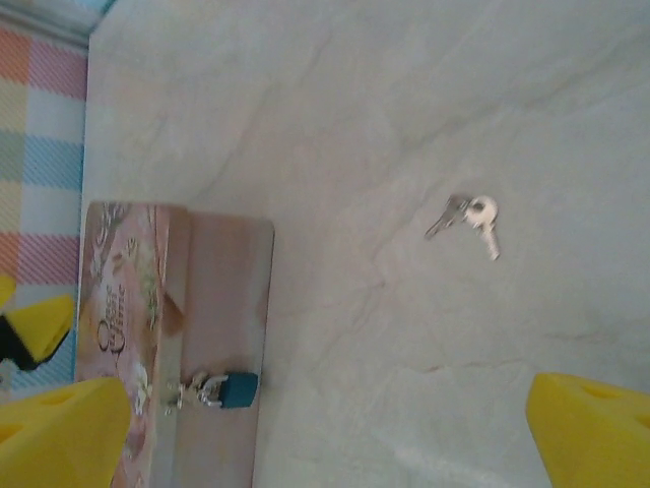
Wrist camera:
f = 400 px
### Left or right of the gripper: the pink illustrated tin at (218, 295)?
Left.

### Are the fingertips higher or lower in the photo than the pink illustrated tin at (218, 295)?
Lower.

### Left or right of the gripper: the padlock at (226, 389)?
Left.

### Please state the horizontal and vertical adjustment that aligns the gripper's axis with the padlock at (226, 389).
Left 6.8 cm / down 14.4 cm.

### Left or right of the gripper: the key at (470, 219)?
Right.

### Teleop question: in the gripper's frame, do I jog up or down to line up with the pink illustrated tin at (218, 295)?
Down.

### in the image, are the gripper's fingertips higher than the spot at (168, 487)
Yes.

